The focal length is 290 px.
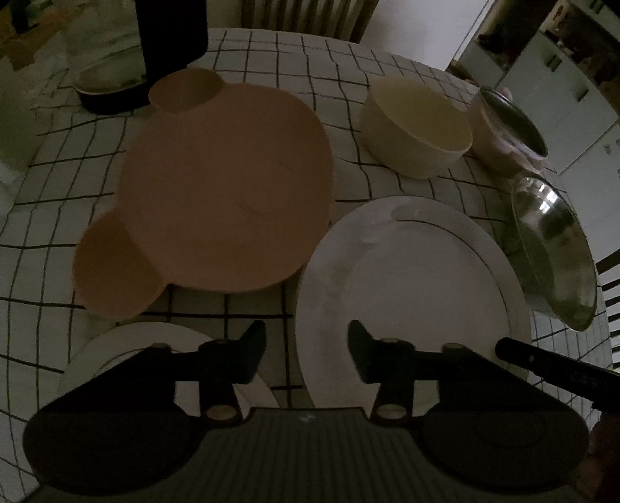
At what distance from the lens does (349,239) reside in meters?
0.187

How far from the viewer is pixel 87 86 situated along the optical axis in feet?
0.623

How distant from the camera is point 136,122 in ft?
0.725

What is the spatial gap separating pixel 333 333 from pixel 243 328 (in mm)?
57

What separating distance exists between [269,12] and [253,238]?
0.968 m

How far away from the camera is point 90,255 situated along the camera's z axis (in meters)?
0.145

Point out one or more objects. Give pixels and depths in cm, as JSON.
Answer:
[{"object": "large white plate", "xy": [407, 293], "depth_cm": 19.0}, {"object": "cream bowl", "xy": [417, 128], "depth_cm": 26.9}, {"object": "checked cloth", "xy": [271, 58], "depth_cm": 30.0}]

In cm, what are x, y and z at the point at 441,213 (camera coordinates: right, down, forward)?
(10.9, -3.6, 21.6)

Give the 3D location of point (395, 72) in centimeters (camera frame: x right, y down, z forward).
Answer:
(13.2, -27.8, 35.5)

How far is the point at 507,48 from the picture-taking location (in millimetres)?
1533

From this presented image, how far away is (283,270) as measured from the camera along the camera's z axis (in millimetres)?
170

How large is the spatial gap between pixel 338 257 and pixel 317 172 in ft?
0.226

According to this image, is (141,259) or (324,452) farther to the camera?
(141,259)

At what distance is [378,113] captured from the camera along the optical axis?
8.55 inches

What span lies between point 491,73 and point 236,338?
2.888 m

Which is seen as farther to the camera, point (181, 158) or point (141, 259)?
point (181, 158)

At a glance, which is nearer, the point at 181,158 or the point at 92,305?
the point at 92,305

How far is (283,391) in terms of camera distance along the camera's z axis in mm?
167
